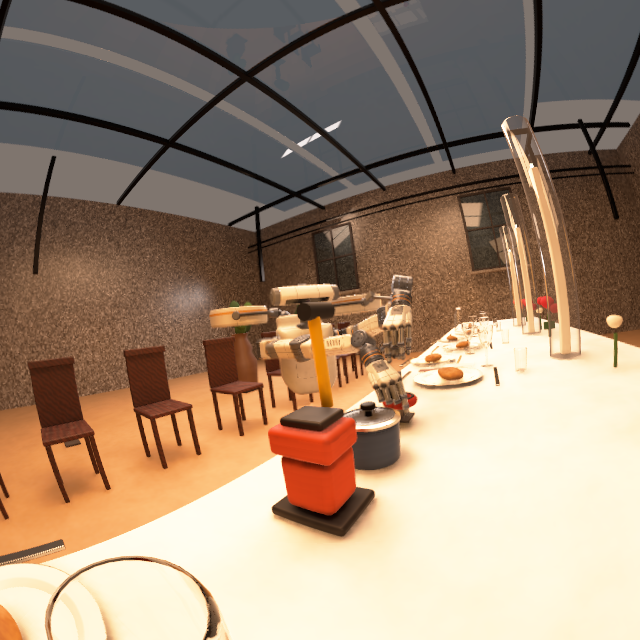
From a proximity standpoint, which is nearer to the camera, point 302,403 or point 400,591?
point 400,591

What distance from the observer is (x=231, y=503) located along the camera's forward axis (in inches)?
16.97

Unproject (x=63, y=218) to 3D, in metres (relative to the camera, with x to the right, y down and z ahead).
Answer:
(-5.877, -2.326, 4.338)

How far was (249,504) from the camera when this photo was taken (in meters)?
0.429

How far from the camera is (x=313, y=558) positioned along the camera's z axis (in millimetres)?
287

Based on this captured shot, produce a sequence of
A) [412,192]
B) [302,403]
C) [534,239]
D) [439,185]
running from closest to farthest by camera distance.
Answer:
[302,403], [534,239], [439,185], [412,192]

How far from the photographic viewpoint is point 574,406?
1.772 ft

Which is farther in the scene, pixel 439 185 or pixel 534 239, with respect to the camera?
pixel 439 185

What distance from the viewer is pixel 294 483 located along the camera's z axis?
381 mm

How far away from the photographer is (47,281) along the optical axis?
4.084 meters

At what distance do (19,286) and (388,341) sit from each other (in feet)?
23.040

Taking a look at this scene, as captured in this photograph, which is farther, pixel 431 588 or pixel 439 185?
pixel 439 185

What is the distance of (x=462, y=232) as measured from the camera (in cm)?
618.7

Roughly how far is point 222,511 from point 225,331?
27.841 feet

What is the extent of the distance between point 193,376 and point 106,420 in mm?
3849

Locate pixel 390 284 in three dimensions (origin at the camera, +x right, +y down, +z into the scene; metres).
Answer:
(1.862, -0.937, 7.321)

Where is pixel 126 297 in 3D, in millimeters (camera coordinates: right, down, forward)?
(-4713, -548, 5813)

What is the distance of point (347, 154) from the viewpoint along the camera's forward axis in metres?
5.217

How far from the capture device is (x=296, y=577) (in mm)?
252

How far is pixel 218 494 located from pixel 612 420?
2.974 ft

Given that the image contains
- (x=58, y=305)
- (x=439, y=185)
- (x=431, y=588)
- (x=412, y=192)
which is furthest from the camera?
(x=412, y=192)

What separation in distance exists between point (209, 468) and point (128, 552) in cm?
195.0

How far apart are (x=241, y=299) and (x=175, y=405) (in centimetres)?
723.7
